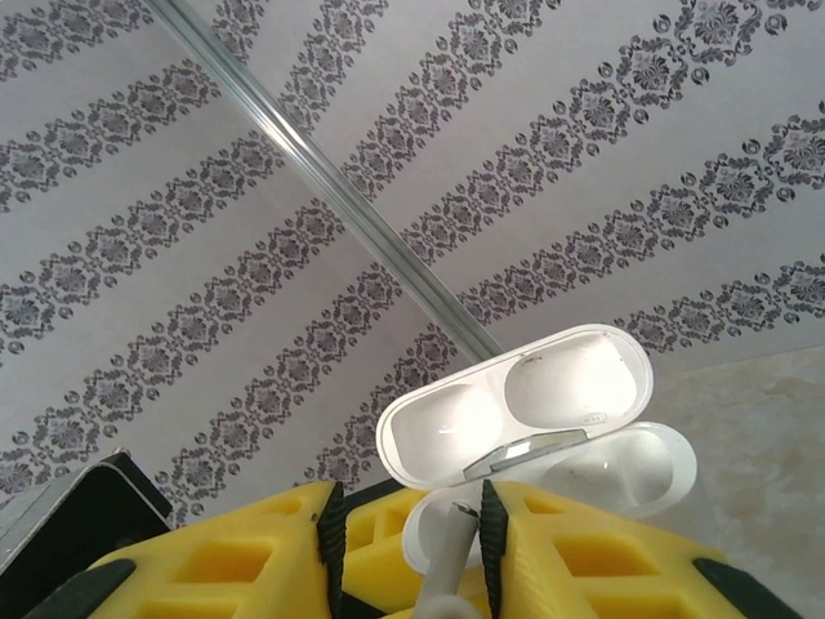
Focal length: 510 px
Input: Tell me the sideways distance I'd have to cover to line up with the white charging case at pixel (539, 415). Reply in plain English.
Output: For the white charging case: 0.026 m to the right.
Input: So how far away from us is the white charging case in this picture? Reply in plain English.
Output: Depth: 0.106 m.
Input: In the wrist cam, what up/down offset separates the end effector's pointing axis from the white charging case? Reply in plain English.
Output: A correction of 0.007 m up.
